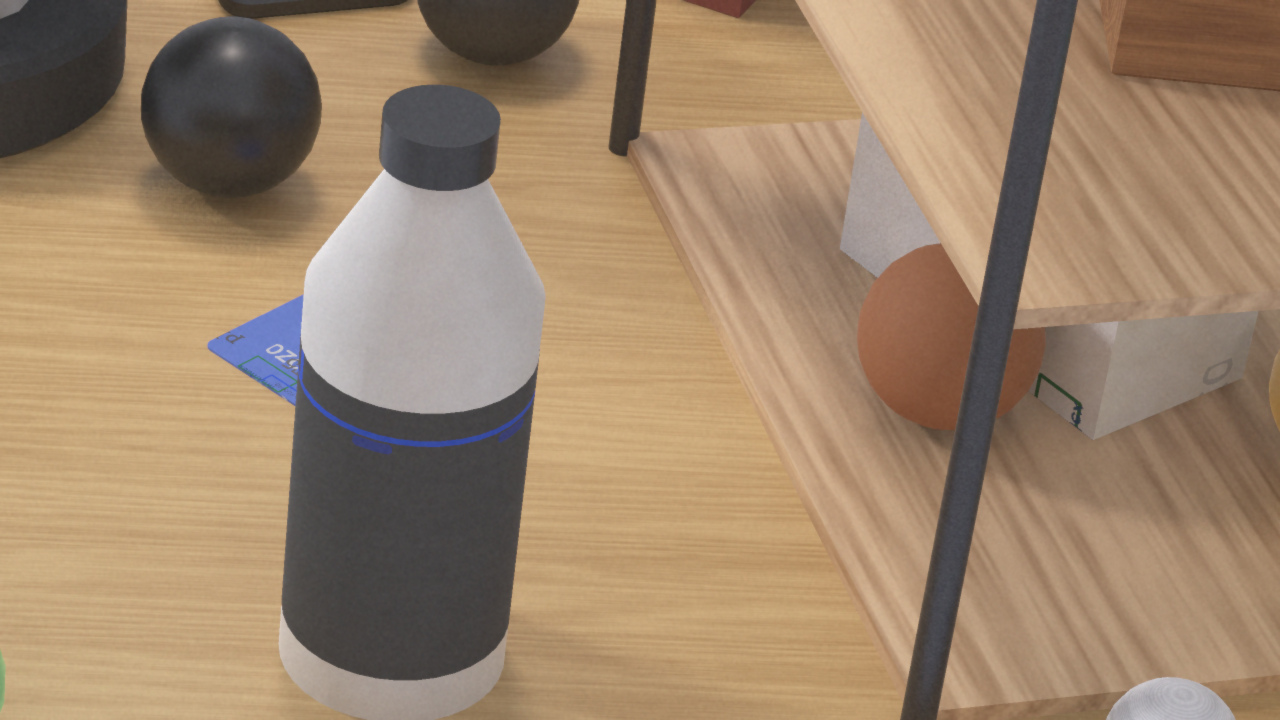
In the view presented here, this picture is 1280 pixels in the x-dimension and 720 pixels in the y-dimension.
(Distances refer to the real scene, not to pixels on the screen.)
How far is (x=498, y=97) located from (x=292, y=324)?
6.23 inches

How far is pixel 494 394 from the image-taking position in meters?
1.02

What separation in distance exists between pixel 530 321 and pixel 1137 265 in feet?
0.53

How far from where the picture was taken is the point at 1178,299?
103.3 cm

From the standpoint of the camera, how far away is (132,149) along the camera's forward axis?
129.7 centimetres

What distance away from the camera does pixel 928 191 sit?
1063mm

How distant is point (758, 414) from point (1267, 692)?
182 mm

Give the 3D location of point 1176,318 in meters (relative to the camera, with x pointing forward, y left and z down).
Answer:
(1.204, -0.163, -0.013)

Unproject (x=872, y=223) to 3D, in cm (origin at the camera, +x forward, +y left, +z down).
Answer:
(126.4, -7.4, -4.3)

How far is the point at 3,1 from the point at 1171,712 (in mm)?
465

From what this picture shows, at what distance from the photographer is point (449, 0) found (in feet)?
4.37

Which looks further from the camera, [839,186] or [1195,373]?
[839,186]

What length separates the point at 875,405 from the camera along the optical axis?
1213mm

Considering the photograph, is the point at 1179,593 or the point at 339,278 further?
the point at 1179,593

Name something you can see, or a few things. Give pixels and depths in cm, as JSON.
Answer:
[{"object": "ball", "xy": [231, 107], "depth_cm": 124.2}]

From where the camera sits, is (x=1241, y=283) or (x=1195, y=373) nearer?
(x=1241, y=283)

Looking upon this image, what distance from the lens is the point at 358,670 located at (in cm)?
106.8

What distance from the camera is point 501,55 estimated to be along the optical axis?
52.92 inches
